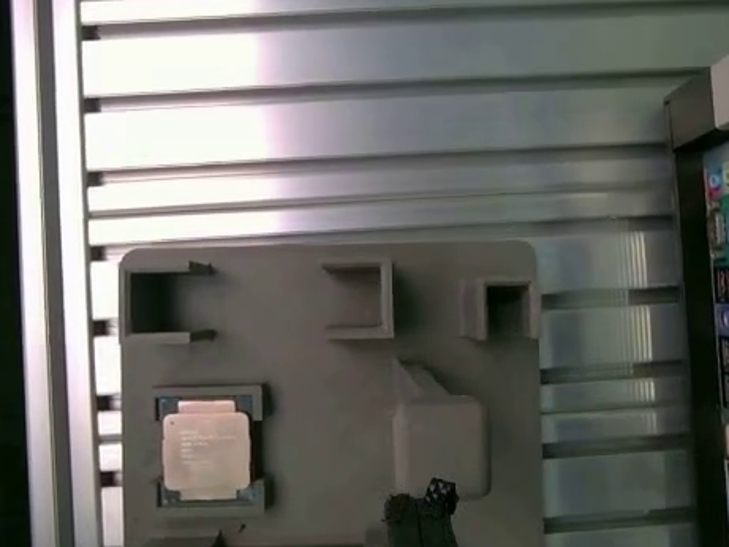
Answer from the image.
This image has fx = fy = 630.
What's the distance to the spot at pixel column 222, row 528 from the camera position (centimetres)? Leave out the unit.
32.4

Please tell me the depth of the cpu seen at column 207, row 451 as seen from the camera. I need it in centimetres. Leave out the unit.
31.0

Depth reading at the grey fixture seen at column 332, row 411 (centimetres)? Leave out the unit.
32.6

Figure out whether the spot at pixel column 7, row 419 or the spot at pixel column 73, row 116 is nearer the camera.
spot at pixel column 73, row 116

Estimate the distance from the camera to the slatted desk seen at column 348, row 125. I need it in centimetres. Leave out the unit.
33.8

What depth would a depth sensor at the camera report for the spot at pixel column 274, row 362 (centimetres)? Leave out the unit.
32.7

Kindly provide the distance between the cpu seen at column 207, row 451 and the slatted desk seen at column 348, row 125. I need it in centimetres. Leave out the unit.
18.3

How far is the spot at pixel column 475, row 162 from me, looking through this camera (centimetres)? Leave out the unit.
33.8

